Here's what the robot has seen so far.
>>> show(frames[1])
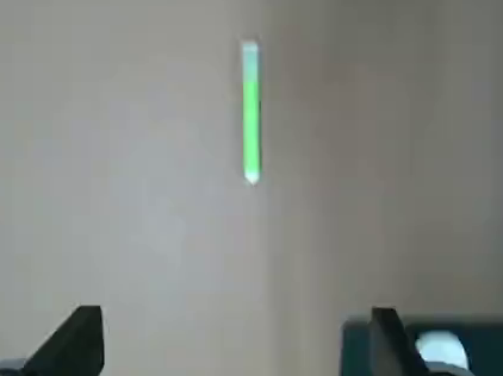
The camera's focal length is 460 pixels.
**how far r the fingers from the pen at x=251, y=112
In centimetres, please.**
30.6

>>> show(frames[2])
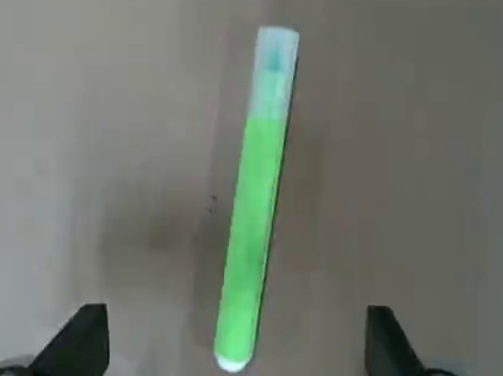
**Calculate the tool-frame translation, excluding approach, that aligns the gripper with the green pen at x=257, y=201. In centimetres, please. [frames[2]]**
right by 0.5, then up by 3.5

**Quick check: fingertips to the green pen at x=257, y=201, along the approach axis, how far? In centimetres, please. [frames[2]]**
1.7

